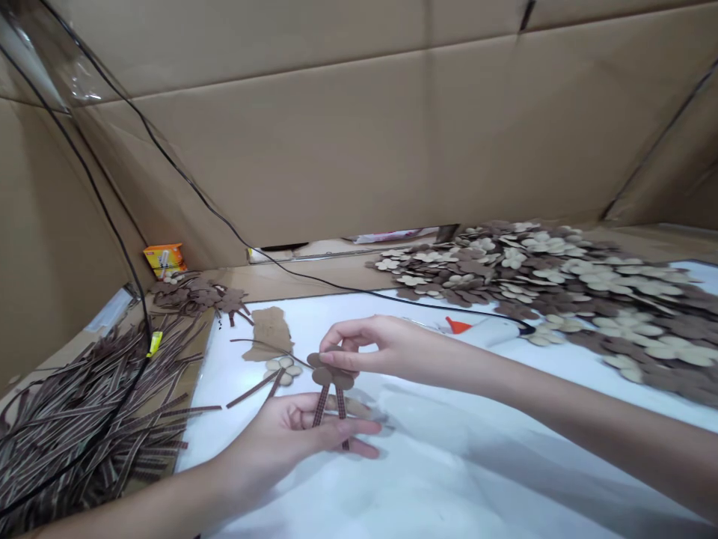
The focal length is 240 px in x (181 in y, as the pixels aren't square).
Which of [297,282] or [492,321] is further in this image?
[297,282]

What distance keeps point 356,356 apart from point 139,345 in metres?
0.33

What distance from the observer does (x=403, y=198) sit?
0.56 metres

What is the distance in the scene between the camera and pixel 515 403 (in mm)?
187

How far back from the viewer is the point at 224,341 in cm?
31.5

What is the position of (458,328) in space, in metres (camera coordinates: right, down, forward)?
(0.117, 0.102, 0.378)

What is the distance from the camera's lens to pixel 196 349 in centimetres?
28.5

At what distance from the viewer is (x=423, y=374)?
19.0cm

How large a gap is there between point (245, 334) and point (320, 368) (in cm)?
17.7

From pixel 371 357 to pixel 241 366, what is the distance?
19.1 cm

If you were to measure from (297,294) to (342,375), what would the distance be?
0.25 m

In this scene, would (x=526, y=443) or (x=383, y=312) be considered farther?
(x=383, y=312)

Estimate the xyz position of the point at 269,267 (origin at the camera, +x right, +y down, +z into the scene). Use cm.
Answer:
(-20.5, -0.5, 52.5)

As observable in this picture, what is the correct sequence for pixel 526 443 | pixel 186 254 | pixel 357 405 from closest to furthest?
pixel 357 405 < pixel 526 443 < pixel 186 254

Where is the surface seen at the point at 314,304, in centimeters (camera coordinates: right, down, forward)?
(-7.8, 8.2, 41.5)

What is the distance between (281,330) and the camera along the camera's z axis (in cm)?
34.7

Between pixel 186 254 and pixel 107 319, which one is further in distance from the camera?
pixel 186 254

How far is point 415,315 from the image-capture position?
42.0 centimetres

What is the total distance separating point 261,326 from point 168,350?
144mm

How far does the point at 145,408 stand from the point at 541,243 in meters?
0.68

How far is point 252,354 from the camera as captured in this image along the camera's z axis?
300 mm

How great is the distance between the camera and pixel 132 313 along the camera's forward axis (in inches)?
13.17

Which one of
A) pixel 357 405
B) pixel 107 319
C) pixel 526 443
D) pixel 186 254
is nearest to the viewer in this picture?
pixel 357 405
